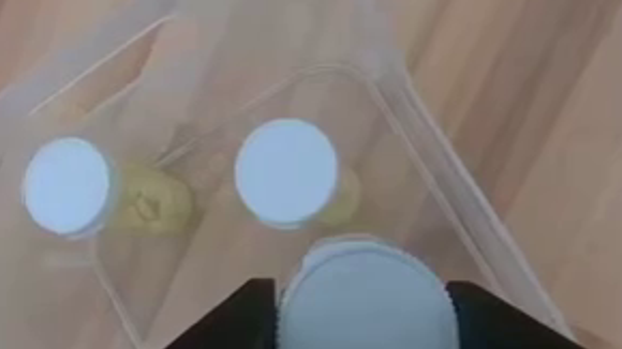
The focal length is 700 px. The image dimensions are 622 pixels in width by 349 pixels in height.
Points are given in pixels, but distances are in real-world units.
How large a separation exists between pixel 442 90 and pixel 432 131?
0.044ft

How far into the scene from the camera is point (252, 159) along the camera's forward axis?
0.549ft

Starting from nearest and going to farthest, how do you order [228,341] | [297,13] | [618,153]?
[228,341]
[618,153]
[297,13]

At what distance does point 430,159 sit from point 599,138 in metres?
0.05

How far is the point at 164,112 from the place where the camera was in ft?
0.78

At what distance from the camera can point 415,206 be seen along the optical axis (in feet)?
0.72

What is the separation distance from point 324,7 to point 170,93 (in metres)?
0.06

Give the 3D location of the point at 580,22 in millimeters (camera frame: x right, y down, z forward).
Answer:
(82, -46, 214)

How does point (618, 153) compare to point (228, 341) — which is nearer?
point (228, 341)

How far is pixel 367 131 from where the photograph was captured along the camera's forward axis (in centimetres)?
22.3

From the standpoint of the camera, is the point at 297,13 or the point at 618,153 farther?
the point at 297,13

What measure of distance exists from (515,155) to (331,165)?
0.249 feet

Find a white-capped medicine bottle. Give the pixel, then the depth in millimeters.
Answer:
(365, 337), 90 millimeters

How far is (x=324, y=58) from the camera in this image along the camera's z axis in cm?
22.8

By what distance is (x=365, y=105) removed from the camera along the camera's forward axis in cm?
22.4

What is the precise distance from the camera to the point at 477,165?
0.709ft

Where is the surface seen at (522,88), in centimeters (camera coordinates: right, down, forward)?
(6.5, -2.6, 21.5)

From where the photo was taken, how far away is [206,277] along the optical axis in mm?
231

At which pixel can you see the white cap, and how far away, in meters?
[294, 345], 0.090 meters
